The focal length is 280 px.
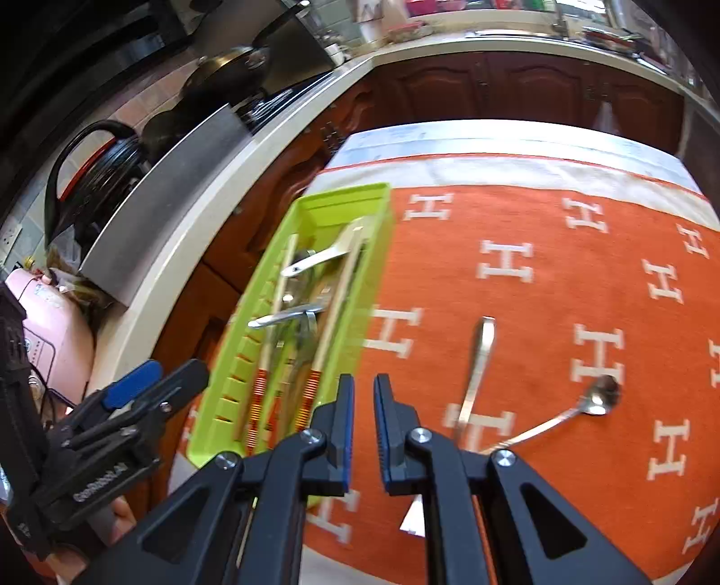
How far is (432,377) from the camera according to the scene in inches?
7.49

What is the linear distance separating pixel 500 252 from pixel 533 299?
0.055 meters

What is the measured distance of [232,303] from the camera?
1.253 ft

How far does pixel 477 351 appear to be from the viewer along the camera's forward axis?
0.186 metres

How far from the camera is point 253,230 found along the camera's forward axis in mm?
397

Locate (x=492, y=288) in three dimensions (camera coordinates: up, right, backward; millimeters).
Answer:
(17, 106, -205)

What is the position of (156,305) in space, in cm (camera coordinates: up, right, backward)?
(0.6, -23.7, -25.5)

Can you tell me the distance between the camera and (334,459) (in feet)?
0.239

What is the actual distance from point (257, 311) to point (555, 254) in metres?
0.281

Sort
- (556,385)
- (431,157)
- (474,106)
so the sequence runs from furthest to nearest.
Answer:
(474,106) > (431,157) > (556,385)

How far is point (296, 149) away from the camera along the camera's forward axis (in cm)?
44.2

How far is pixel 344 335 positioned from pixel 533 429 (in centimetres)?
14.5

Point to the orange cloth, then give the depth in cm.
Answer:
(540, 225), 21.4 cm

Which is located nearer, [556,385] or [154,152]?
[556,385]

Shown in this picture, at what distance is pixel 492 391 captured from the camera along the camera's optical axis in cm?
16.8

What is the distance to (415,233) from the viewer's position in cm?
26.5

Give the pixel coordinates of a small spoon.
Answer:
(601, 396)

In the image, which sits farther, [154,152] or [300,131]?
[154,152]

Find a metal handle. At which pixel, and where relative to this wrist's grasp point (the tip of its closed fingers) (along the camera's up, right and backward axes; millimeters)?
(479, 365), offset (-3, 84, -52)

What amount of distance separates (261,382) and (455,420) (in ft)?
0.536
